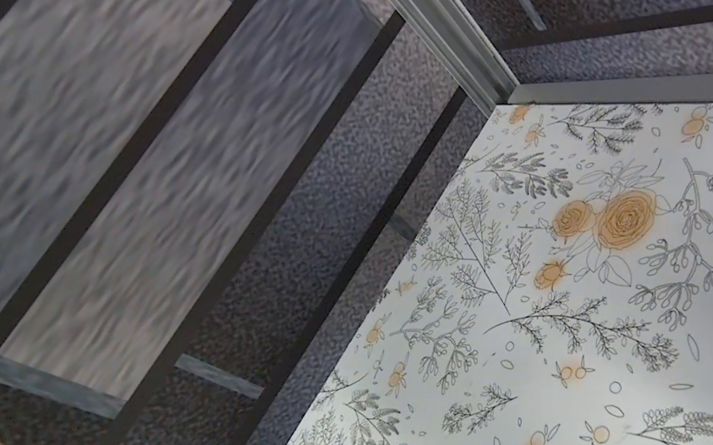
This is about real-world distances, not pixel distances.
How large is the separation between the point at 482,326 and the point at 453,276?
60 millimetres

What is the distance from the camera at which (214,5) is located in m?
0.436

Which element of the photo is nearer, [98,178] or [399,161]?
[98,178]

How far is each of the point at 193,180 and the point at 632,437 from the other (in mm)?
357

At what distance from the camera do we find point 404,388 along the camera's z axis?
354 mm

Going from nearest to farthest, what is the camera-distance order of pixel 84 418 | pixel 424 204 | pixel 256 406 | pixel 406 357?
pixel 406 357 → pixel 84 418 → pixel 256 406 → pixel 424 204

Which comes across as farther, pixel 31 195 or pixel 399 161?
pixel 399 161

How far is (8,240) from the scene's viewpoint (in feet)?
1.345

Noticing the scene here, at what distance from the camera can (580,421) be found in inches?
9.11

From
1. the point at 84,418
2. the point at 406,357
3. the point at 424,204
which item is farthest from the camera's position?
the point at 424,204

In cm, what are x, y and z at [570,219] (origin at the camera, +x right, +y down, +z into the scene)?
(13.7, -0.3, 31.5)

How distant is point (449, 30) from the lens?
0.473 meters

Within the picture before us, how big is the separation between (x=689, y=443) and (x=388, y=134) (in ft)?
1.215

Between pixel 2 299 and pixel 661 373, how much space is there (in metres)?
0.412

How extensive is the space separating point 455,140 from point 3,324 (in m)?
0.369

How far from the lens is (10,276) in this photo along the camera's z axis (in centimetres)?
41.3

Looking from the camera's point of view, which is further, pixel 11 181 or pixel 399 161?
pixel 399 161

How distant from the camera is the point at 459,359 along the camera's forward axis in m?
0.326

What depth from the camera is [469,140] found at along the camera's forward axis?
1.754 feet

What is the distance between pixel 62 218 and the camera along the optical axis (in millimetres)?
419

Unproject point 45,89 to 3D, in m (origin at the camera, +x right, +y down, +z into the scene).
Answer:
(-0.183, -0.073, 0.408)

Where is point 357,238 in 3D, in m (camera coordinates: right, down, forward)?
(0.005, 0.015, 0.501)

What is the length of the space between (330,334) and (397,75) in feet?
0.758
